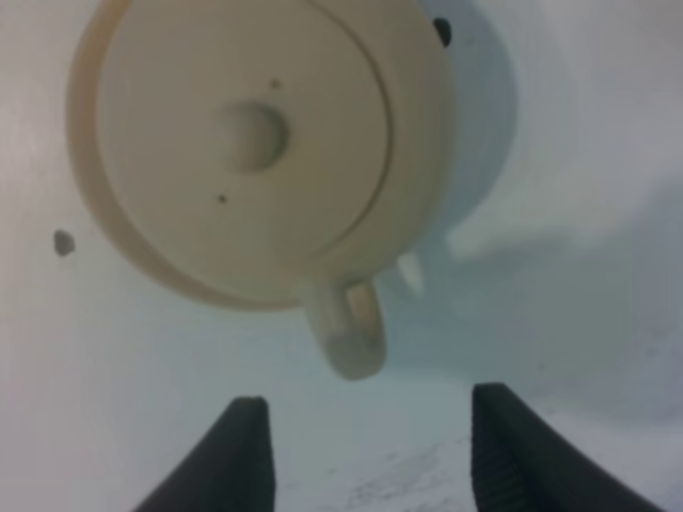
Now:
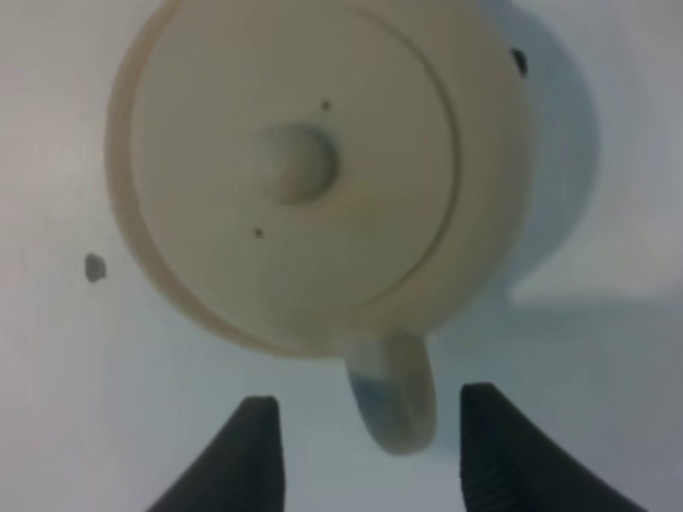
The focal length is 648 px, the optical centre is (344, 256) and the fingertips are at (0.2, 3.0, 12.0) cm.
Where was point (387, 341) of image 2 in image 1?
[339, 283]
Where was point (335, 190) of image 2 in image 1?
[286, 157]
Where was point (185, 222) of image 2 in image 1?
[154, 192]
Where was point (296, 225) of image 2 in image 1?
[256, 187]
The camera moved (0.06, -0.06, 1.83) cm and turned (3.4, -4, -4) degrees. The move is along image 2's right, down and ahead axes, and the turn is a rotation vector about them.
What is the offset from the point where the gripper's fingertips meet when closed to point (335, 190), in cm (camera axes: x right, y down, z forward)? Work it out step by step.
In image 1: (286, 157)
Lens distortion: small
With the camera's turn undone = (286, 157) rotated by (-3.4, 4, 4) degrees = (337, 194)
Disparity in y = 194 - 190 = 4 px, too small to triangulate
Depth ≈ 12.5 cm
Right of the camera = (x - centre x) · depth / focal length = (335 - 344) · 12.5 / 648 = -0.2 cm
Down from the camera = (y - centre y) · depth / focal length = (190 - 256) · 12.5 / 648 = -1.3 cm
Offset = (right, down, depth) - fingertips = (-0.2, -1.3, 12.5) - (0.2, 3.0, 12.0) = (-0.4, -4.3, 0.5) cm
Would closing now pinch that exact spot? no
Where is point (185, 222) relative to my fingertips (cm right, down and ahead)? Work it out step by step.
In image 1: (154, 192)
Lens distortion: small, but the parallax is too slight for a reliable depth
Depth ≈ 13.3 cm
Right of the camera = (x - centre x) · depth / focal length = (185 - 344) · 13.3 / 648 = -3.3 cm
Down from the camera = (y - centre y) · depth / focal length = (222 - 256) · 13.3 / 648 = -0.7 cm
Offset = (right, down, depth) - fingertips = (-3.3, -0.7, 13.3) - (0.2, 3.0, 12.0) = (-3.5, -3.7, 1.3) cm
Would closing now pinch that exact spot? no
